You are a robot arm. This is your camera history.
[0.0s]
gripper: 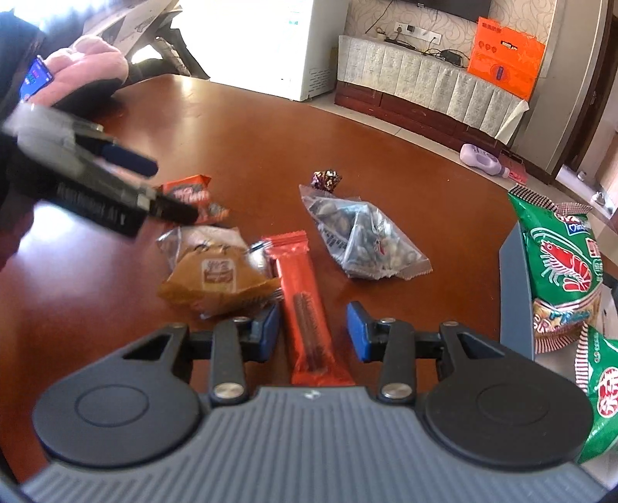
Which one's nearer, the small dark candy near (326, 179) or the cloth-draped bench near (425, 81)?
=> In this photo, of the small dark candy near (326, 179) and the cloth-draped bench near (425, 81), the one closer to the camera is the small dark candy.
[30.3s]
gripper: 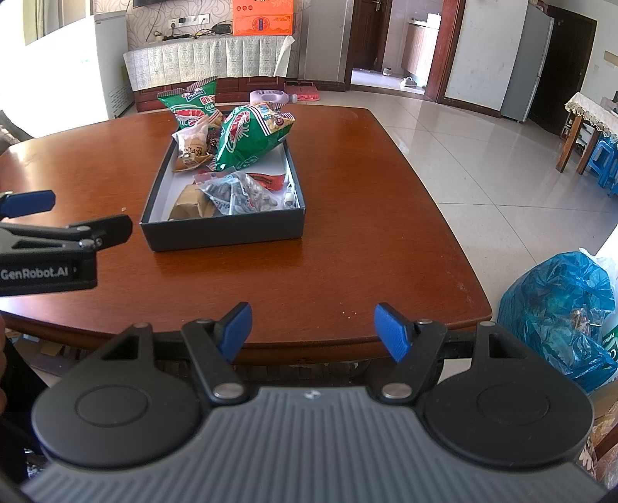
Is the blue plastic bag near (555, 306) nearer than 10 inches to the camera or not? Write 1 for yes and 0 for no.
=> 0
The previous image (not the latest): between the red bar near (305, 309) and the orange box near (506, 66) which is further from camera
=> For the red bar near (305, 309) versus the orange box near (506, 66), the deeper object is the orange box.
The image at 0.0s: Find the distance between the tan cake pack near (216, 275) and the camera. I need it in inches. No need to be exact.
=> The range from the camera to the tan cake pack near (216, 275) is 6 inches.
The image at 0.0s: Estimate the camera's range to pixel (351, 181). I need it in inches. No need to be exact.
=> Pixel (351, 181) lies at roughly 12 inches from the camera.
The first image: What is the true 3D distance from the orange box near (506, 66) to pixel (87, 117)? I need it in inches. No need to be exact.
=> The 3D distance between the orange box near (506, 66) and pixel (87, 117) comes to 72 inches.
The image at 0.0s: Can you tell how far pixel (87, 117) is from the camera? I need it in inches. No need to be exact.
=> From the look of it, pixel (87, 117) is 15 inches from the camera.
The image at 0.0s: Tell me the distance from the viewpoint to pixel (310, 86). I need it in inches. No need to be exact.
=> Pixel (310, 86) lies at roughly 69 inches from the camera.
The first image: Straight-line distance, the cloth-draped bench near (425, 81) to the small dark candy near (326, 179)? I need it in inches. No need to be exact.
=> The small dark candy near (326, 179) lies at a distance from the cloth-draped bench near (425, 81) of about 64 inches.
